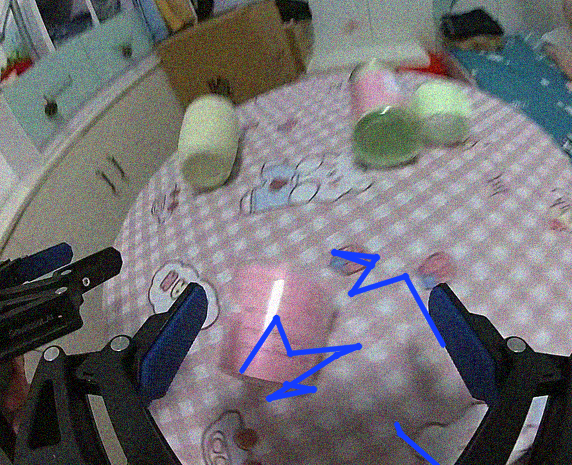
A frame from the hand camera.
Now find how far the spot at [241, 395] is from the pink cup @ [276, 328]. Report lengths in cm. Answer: Best guess: 7.7 centimeters.
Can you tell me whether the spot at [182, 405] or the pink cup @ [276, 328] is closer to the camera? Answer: The pink cup @ [276, 328] is in front.
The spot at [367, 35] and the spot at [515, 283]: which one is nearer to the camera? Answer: The spot at [515, 283].
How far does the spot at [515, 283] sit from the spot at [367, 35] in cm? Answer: approx 161.7 centimeters
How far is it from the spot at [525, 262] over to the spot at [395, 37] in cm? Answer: About 160.9 centimeters, straight-line.
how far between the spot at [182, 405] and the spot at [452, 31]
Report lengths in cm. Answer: My estimate is 155.6 centimeters.
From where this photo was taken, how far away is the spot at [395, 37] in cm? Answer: That's 122.7 centimeters.
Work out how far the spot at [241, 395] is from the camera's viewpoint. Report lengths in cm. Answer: 17.6 centimeters.
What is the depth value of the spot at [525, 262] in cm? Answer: Roughly 15.6 centimeters.
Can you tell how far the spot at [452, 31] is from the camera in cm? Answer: Roughly 90.5 centimeters from the viewpoint.
